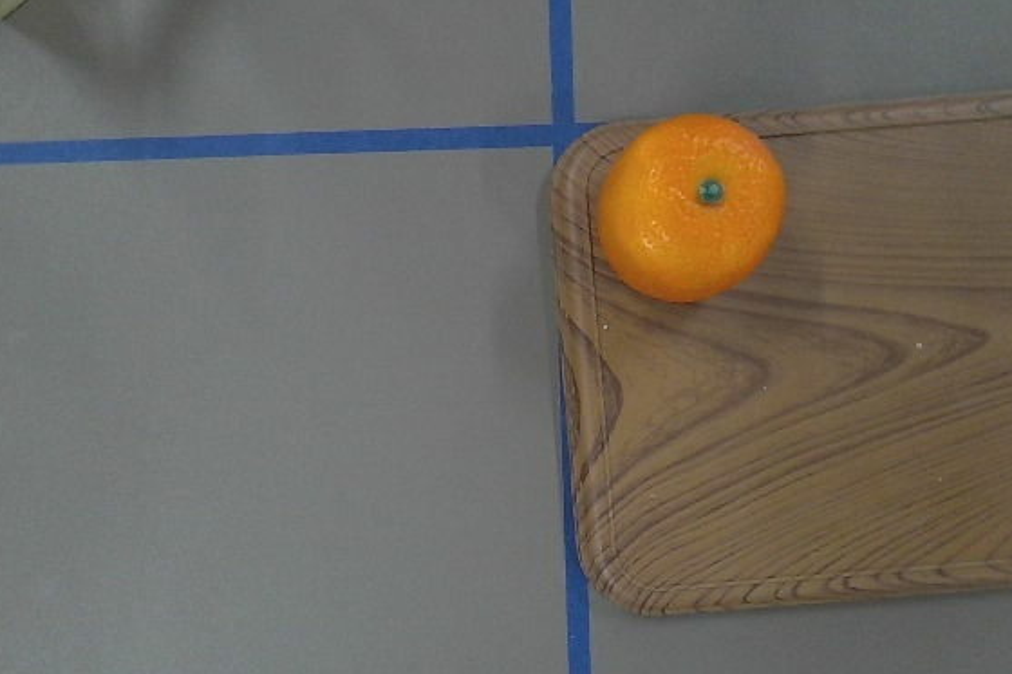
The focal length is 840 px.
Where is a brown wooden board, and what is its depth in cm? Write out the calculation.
Position in the image: (812, 443)
Endpoints: (786, 115), (822, 601)
Size in the image = sqrt((822 - 786)**2 + (601 - 115)**2) = 487 px
Actual size ~ 21.3 cm
Distance from the camera = focal length * actual size / size in the image = 840 * 21.3 / 487 = 36.7 cm
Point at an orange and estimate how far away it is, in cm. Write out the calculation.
Position in the image: (689, 206)
Endpoints: (619, 279), (759, 139)
Size in the image = sqrt((759 - 619)**2 + (279 - 139)**2) = 198 px
Actual size ~ 7.4 cm
Distance from the camera = focal length * actual size / size in the image = 840 * 7.4 / 198 = 31.4 cm
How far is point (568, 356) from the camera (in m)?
0.373
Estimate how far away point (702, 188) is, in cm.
31.5
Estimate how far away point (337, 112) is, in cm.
38.3
